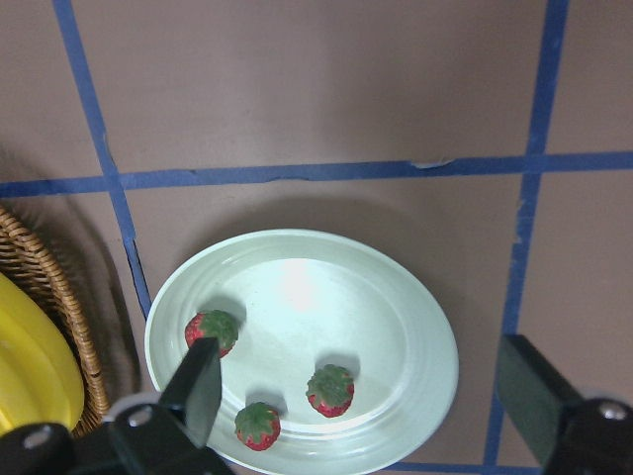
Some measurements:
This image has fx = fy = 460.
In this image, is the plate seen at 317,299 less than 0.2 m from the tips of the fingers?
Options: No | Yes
Yes
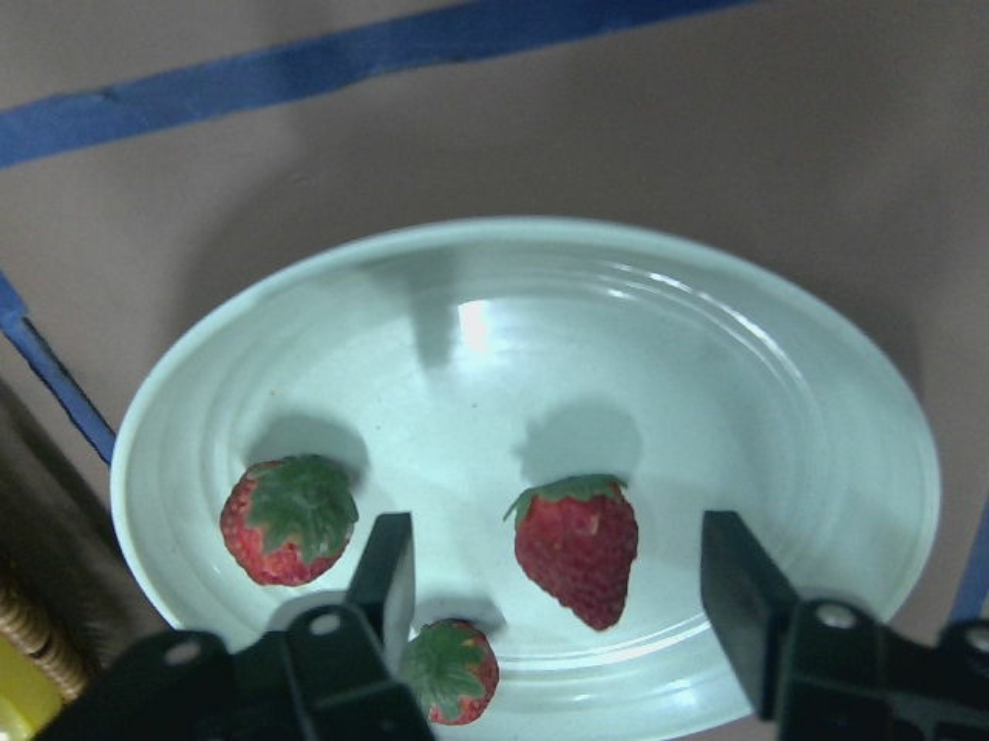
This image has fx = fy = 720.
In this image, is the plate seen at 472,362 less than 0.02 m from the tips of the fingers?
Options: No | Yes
No
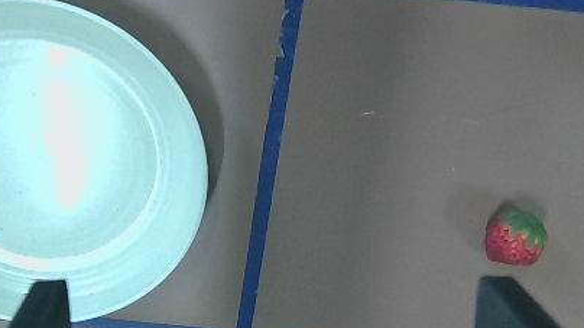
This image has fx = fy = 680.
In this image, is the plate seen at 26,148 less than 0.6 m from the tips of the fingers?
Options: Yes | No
Yes
